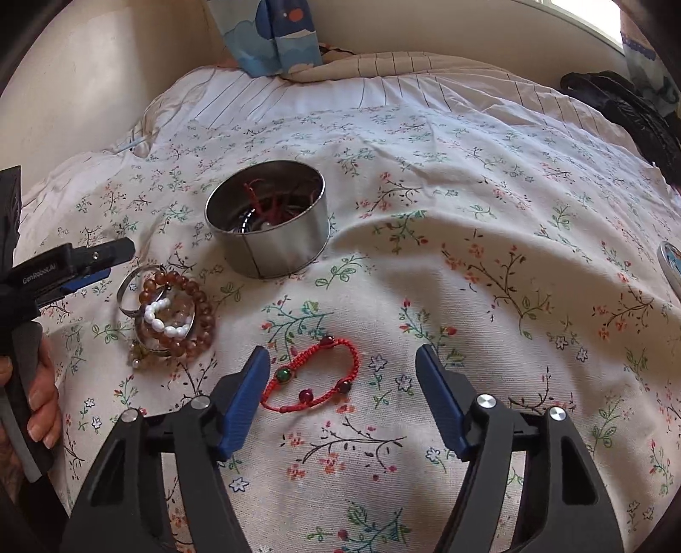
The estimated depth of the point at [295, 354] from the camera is 0.142 metres.
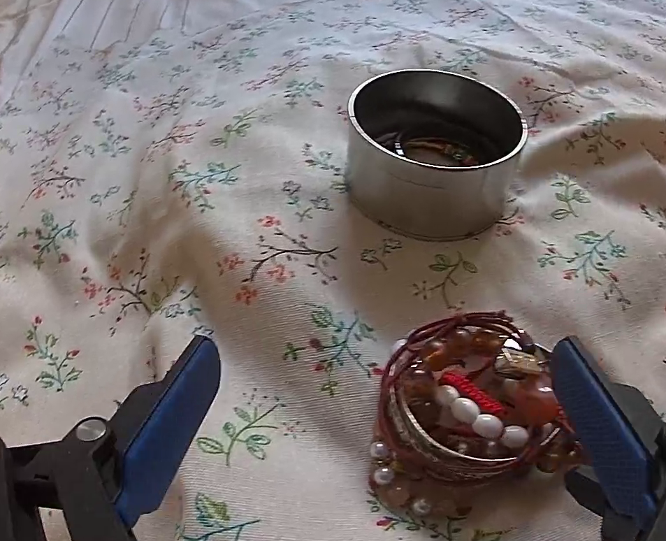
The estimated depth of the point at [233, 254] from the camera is 0.201 metres.
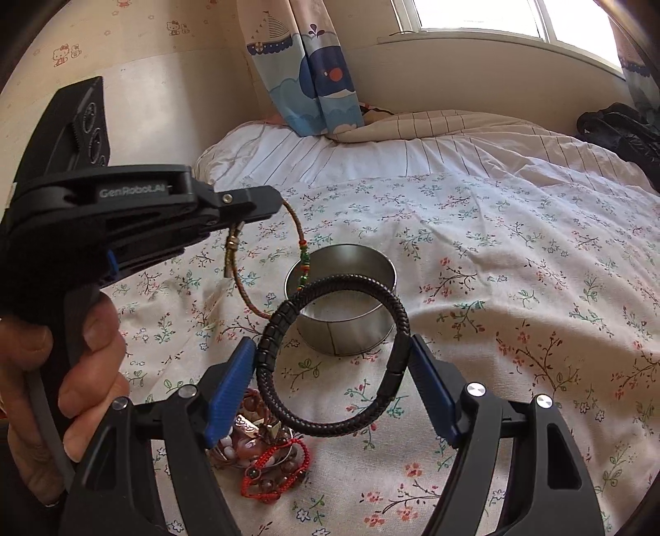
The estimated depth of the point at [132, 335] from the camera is 0.257 metres.
